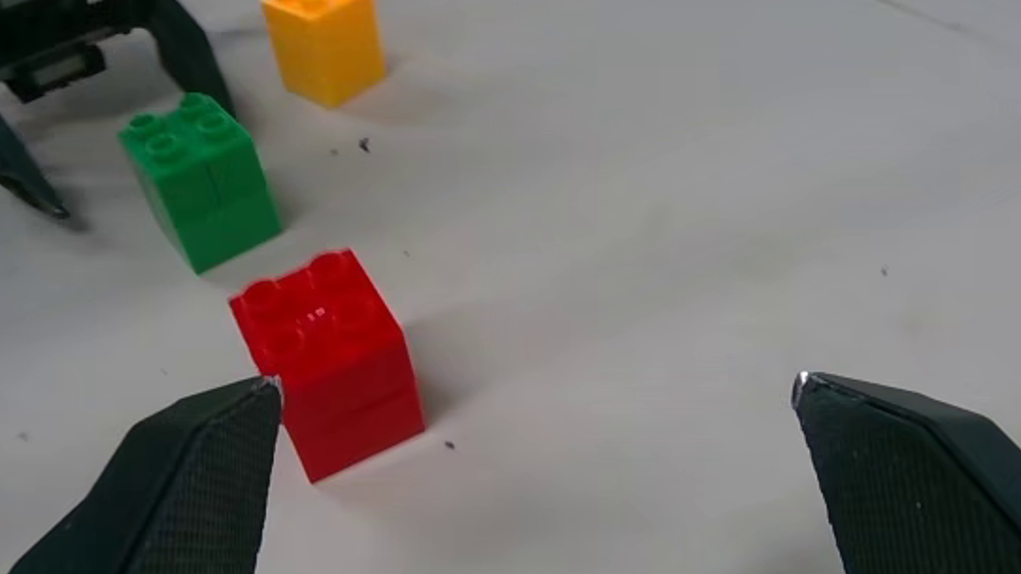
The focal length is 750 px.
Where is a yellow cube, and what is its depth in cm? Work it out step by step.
Pixel: (319, 16)
Opposite edges: (273, 49), (375, 21)
Size in the image = sqrt((375 - 273)**2 + (49 - 21)**2) = 106 px
True size ~ 4.0 cm
Distance = focal length * true size / size in the image = 750 * 4.0 / 106 = 28.3 cm
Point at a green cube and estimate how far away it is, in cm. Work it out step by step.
Pixel: (195, 157)
Opposite edges: (174, 112), (236, 253)
Size in the image = sqrt((236 - 174)**2 + (253 - 112)**2) = 154 px
True size ~ 4.5 cm
Distance = focal length * true size / size in the image = 750 * 4.5 / 154 = 21.9 cm
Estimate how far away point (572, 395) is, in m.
0.179
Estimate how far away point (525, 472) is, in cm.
16.6
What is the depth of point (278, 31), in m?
0.276
